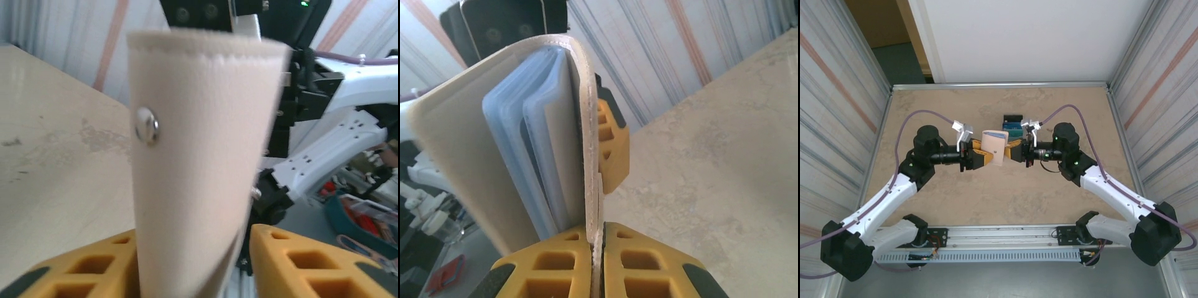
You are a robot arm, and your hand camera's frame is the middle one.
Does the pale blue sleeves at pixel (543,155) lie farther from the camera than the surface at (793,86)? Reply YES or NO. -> NO.
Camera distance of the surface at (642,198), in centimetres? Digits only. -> 50.3
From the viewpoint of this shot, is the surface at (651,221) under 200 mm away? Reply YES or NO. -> NO.
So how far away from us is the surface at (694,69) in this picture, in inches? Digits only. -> 28.3
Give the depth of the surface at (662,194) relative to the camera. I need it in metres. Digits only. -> 0.479
